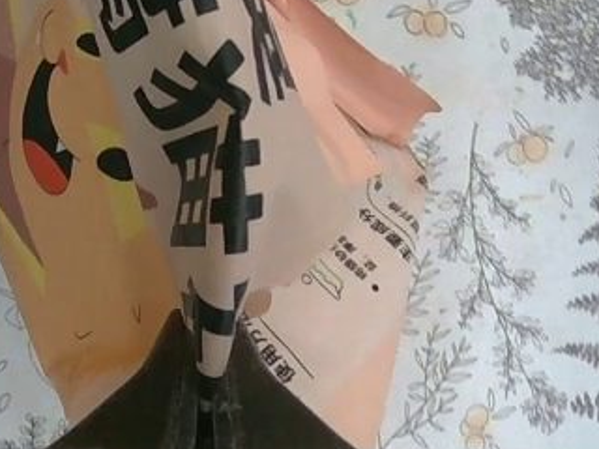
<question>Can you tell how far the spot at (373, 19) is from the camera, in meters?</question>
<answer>0.281</answer>
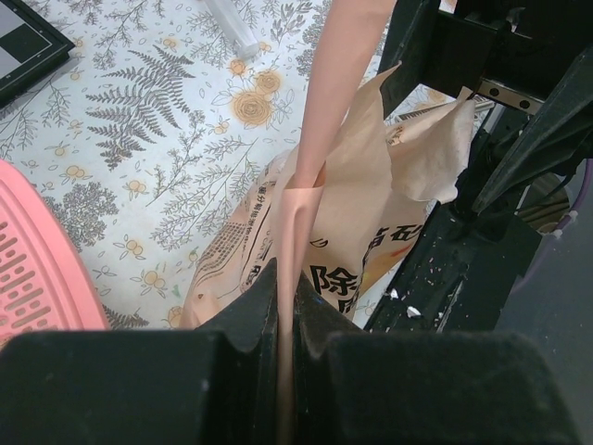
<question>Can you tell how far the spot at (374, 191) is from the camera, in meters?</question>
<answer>0.156</answer>
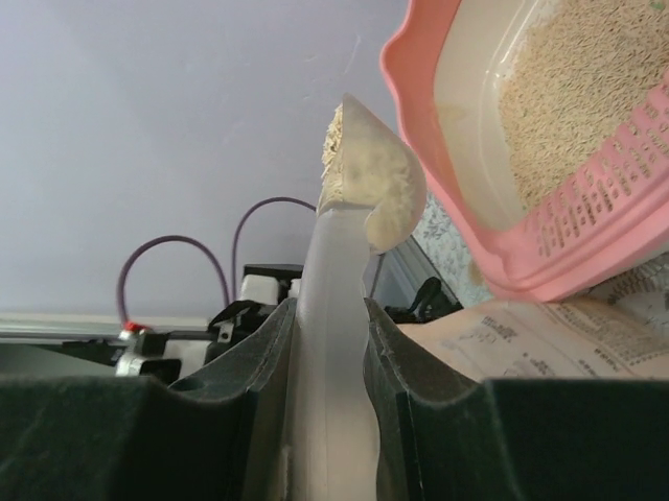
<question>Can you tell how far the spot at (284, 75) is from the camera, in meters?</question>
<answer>0.649</answer>
